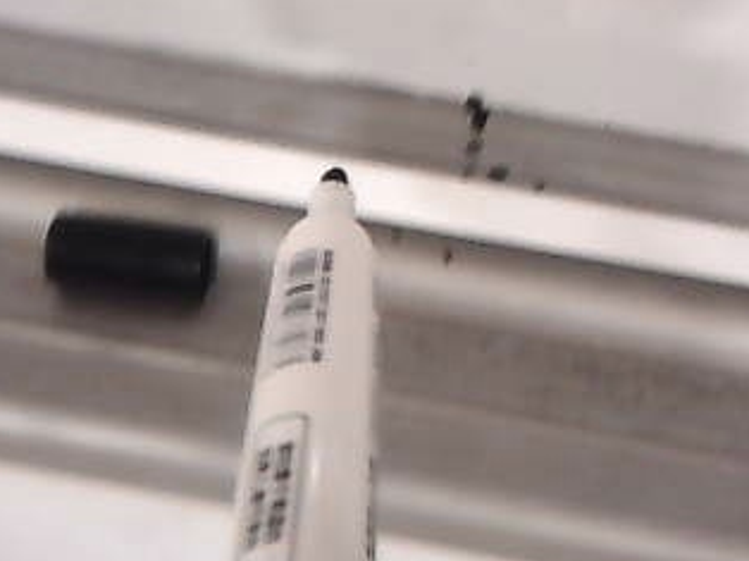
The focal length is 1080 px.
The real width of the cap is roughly 19 millimetres.
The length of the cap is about 34 millimetres.
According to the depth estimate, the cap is 217 millimetres from the camera.
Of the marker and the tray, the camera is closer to the marker.
